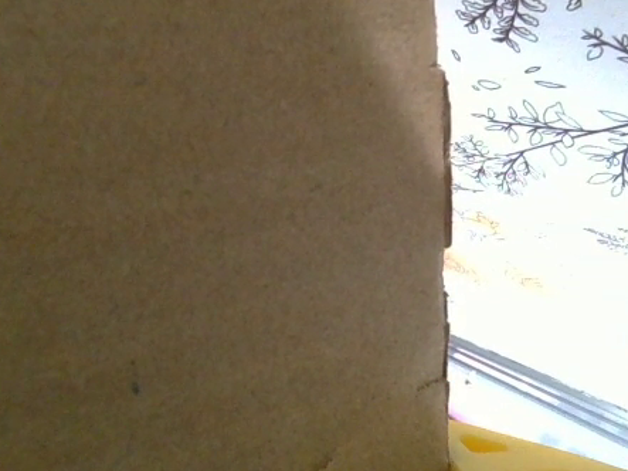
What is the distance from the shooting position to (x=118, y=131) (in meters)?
0.05

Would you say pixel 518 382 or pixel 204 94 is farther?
pixel 518 382

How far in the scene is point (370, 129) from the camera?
0.209 ft

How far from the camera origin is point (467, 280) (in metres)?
0.25

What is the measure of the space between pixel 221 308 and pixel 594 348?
8.18 inches

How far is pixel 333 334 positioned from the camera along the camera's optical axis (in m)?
0.07

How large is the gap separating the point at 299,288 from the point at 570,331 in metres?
0.20

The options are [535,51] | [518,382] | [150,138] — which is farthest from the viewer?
[518,382]

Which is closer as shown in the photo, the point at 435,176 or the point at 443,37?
the point at 435,176

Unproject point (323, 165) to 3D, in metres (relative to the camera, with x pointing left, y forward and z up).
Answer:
(-0.001, 0.062, 0.008)

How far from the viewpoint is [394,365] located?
0.223 feet

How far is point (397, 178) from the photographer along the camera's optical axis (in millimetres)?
66

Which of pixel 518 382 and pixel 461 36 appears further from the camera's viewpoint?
pixel 518 382

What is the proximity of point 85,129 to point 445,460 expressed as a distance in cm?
6.0

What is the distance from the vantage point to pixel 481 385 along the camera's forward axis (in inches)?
18.48

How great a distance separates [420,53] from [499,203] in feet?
0.36

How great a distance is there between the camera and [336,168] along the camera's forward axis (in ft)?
0.20

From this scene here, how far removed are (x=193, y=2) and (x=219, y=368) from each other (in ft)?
0.13

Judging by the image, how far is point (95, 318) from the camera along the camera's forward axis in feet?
0.18

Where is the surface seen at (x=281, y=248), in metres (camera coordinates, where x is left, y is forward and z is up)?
(0.004, 0.061, -0.001)

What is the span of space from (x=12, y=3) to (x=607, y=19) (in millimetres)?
86

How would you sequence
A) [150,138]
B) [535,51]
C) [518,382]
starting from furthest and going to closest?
[518,382], [535,51], [150,138]

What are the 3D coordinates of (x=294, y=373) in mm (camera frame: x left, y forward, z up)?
(2, 63, -16)
